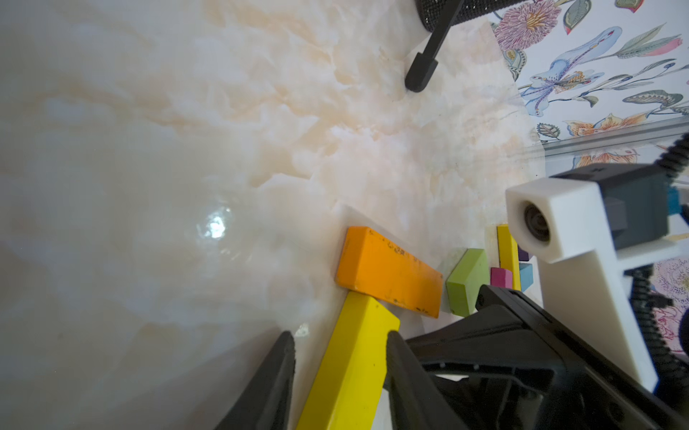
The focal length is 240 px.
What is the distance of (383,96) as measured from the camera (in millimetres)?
153

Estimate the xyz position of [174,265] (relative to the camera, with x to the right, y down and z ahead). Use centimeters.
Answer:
(-5.1, 1.6, 7.3)

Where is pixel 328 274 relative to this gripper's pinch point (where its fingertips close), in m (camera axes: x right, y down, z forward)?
(-0.006, -0.022, 0.019)

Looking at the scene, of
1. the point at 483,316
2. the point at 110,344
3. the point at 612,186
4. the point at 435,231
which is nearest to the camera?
the point at 110,344

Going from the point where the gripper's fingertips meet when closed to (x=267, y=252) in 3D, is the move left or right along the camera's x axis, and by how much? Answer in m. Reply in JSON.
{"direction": "left", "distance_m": 0.029}

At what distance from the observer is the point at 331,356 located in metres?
0.11

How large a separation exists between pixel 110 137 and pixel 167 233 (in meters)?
0.03

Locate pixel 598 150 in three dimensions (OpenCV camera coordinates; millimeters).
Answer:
(689, -150, 645)

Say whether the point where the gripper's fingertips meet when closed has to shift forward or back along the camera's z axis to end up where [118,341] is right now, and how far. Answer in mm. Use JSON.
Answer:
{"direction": "back", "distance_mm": 32}

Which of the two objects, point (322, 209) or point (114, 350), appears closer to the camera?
point (114, 350)

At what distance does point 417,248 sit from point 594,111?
0.70m

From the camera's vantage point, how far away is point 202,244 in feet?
0.26

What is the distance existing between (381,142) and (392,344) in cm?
10.4

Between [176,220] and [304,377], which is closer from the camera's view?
[176,220]

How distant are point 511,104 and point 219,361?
51.4cm

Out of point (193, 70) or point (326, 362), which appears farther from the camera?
point (326, 362)

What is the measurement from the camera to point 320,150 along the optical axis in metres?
0.12

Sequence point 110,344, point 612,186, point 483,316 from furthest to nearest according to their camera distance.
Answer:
point 483,316 > point 612,186 > point 110,344

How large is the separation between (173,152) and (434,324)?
7.54 inches

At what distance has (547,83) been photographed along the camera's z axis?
487 mm

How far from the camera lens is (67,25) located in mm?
60

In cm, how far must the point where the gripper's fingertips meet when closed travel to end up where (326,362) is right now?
1.8

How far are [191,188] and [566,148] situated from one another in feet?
3.05

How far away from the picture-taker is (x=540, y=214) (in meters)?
0.10

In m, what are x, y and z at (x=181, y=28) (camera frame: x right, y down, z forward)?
(-0.051, -0.055, 0.077)

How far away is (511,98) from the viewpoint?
412 millimetres

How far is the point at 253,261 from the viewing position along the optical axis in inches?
3.53
